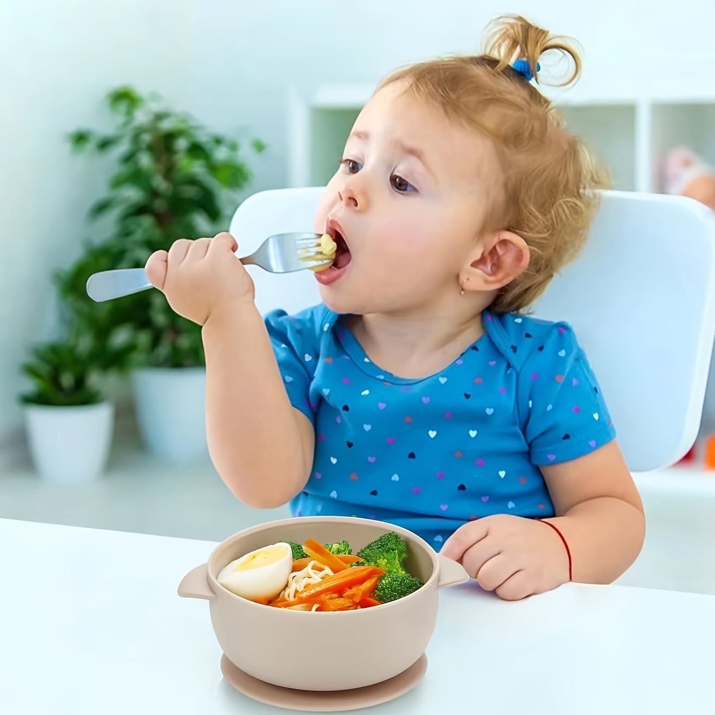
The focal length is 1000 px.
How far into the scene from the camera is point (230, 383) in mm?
848

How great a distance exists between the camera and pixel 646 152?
2764mm

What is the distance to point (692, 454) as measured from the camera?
9.33 feet

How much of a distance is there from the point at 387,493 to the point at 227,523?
155cm

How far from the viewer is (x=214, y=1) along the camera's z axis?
3.58 m

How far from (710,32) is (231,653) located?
2.95 metres

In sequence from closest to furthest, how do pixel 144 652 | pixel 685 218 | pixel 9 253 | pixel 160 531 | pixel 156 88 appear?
1. pixel 144 652
2. pixel 685 218
3. pixel 160 531
4. pixel 9 253
5. pixel 156 88

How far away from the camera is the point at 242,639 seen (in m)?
0.51

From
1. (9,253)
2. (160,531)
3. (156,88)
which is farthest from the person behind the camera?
(156,88)

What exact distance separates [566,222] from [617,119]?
2334mm

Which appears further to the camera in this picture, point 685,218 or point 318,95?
point 318,95

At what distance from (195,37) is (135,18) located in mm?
333

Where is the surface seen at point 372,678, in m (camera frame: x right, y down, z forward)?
(0.01, 0.16, 0.50)

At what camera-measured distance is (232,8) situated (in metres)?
3.56

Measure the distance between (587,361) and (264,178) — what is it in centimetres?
274

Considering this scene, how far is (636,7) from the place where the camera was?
305 centimetres

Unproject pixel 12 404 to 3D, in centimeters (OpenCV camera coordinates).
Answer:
(-103, 14, 298)

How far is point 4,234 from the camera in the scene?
288cm

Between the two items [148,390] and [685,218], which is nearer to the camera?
[685,218]

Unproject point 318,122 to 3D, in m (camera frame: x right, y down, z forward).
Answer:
(-0.12, -0.75, 3.19)

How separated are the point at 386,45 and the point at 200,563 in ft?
9.54

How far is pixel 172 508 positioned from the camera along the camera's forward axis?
2.60 metres
